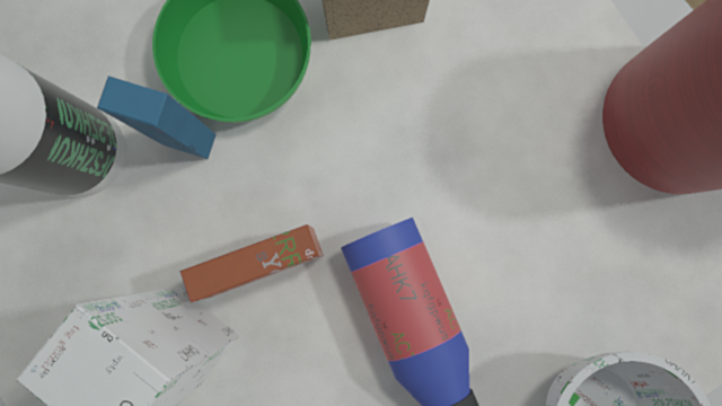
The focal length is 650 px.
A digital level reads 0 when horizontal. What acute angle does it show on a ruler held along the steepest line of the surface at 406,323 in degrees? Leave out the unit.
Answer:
13
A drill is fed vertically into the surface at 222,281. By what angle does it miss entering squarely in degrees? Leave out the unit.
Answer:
0
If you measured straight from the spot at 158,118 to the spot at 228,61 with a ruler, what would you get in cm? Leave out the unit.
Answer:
11
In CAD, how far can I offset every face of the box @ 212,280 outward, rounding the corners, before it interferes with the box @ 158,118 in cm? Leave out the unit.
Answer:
6
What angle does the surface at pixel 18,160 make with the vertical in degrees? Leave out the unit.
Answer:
0
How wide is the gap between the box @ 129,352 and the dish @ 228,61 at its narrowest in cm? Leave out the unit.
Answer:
10
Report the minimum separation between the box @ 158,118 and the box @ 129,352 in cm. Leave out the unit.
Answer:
8
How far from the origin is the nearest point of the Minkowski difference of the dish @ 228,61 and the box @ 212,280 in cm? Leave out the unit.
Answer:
7
